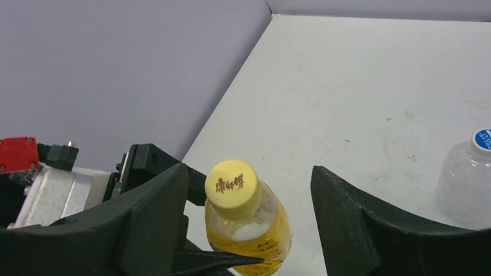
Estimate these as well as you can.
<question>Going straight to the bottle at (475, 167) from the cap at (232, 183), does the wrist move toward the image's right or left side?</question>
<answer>right</answer>
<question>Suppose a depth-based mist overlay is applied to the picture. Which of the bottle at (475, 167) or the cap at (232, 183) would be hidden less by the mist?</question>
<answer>the cap</answer>
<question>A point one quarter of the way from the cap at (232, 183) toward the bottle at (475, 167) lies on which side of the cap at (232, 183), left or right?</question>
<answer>right</answer>
